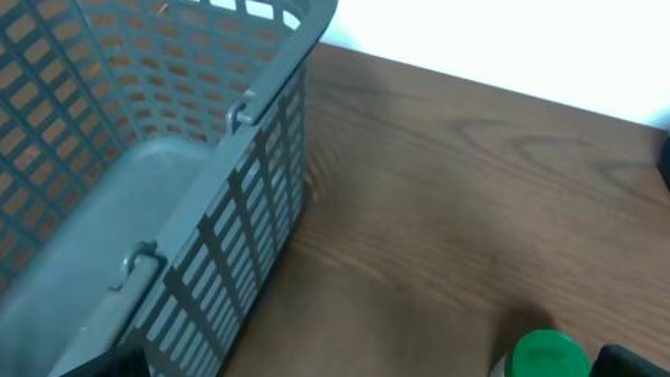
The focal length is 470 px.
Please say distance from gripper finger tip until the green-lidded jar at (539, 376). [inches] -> It's 12.9 inches.
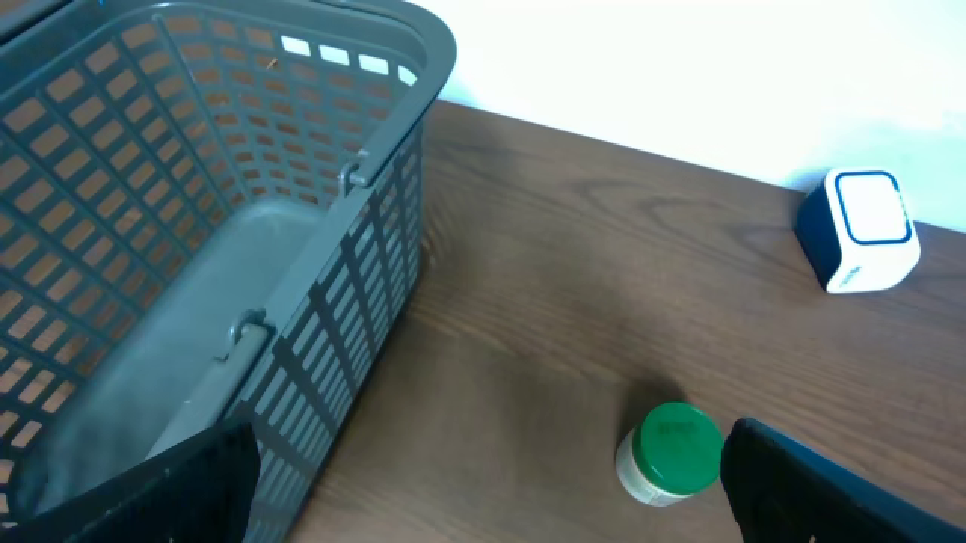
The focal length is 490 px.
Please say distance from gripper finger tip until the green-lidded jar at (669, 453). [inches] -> It's 12.9 inches.
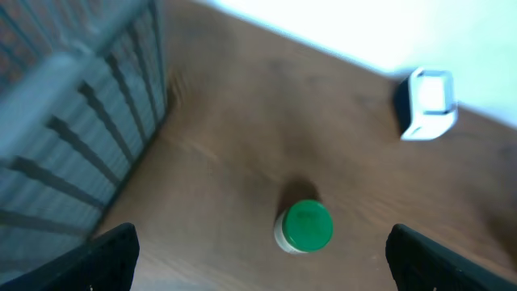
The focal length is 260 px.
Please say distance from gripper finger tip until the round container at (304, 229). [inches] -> It's 10.7 inches.
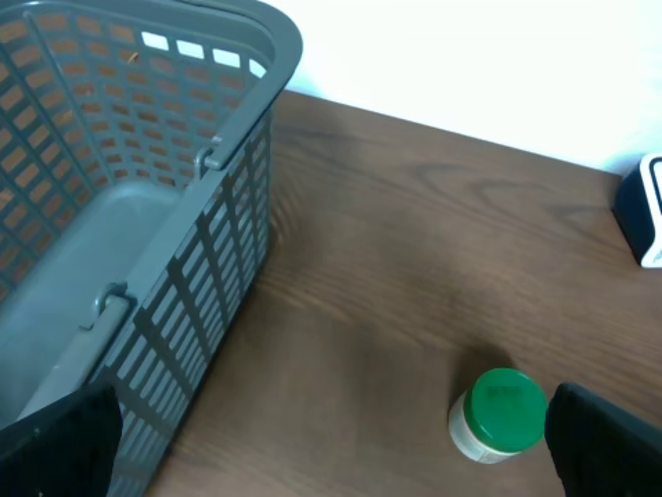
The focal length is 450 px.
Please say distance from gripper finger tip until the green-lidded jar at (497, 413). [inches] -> It's 12.9 inches.
